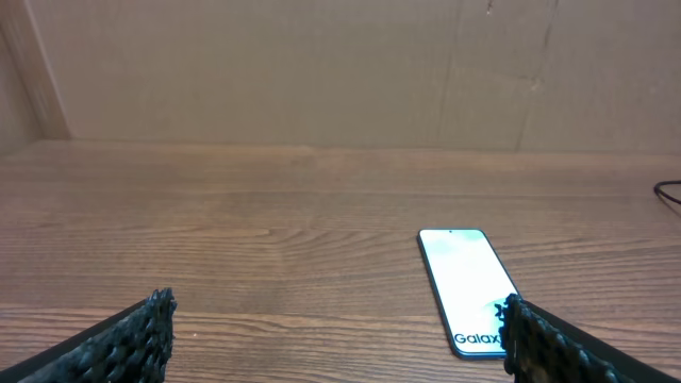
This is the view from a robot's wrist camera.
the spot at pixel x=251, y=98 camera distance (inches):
23.5
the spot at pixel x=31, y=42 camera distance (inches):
22.3
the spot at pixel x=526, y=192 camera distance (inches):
19.4
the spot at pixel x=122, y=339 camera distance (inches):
2.9
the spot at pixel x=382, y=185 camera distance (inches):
19.8
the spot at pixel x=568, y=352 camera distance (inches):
2.7
